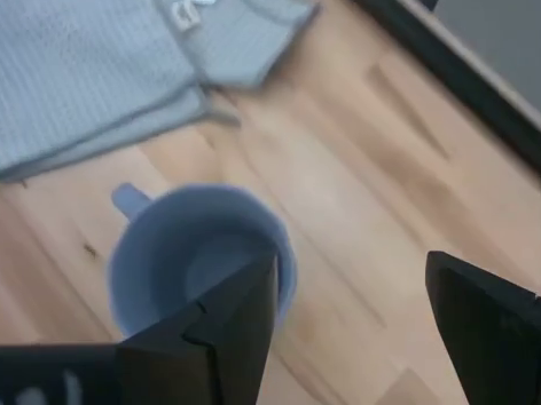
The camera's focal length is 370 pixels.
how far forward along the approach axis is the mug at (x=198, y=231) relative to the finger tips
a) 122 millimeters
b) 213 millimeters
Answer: a)
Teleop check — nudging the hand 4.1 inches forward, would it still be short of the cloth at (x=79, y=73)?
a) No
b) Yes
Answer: b)
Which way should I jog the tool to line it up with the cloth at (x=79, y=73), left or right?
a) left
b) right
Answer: a)
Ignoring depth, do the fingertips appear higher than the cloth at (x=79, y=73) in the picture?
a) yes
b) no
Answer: b)
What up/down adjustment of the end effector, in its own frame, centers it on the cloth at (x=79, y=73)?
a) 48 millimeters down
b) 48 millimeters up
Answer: b)
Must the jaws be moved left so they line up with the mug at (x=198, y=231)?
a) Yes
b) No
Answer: a)
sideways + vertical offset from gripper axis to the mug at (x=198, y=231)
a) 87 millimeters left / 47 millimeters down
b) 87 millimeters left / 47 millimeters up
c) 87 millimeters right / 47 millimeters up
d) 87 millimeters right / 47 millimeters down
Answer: a)
